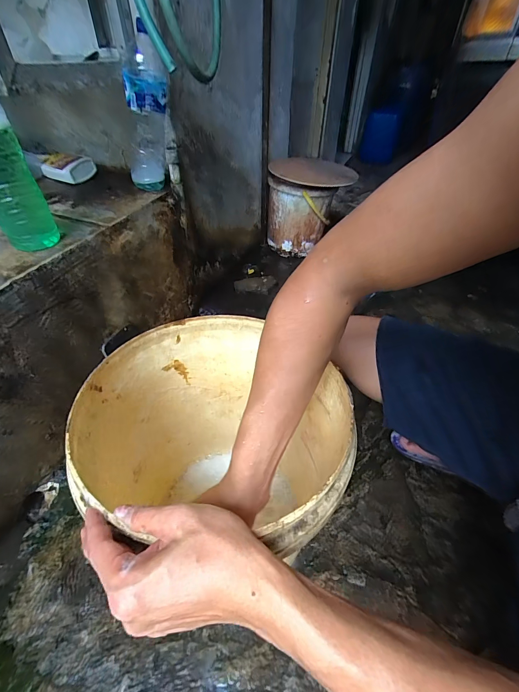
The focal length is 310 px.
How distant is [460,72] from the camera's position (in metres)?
0.72

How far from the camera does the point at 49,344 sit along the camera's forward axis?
60.7cm

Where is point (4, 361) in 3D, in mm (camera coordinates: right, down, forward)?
(-447, 27, 542)

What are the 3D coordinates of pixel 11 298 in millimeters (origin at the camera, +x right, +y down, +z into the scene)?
(-424, -81, 530)

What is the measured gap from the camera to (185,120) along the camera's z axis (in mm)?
837

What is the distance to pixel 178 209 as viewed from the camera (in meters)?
0.88

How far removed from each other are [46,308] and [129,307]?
0.654 ft

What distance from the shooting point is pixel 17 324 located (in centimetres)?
54.7

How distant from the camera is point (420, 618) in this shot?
0.47 metres

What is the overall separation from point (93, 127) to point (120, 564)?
3.371 feet

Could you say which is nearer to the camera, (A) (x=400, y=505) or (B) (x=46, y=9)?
(A) (x=400, y=505)

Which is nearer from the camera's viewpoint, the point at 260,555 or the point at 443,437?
the point at 260,555

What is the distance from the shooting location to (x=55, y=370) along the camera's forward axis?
2.070 feet

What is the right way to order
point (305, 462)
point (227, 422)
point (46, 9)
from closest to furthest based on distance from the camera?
point (305, 462)
point (227, 422)
point (46, 9)

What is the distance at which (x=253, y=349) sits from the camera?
0.49 meters

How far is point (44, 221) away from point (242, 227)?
881 millimetres

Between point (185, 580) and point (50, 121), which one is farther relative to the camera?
point (50, 121)

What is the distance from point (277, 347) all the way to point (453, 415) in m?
0.34

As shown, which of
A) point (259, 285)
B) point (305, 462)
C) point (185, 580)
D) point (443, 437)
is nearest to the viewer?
point (185, 580)

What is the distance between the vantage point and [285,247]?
1.50m

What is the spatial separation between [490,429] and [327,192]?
1174 millimetres

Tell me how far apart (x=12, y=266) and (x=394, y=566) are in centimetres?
86.0

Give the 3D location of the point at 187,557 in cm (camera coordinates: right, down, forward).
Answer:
(-4.6, 13.5, 19.8)
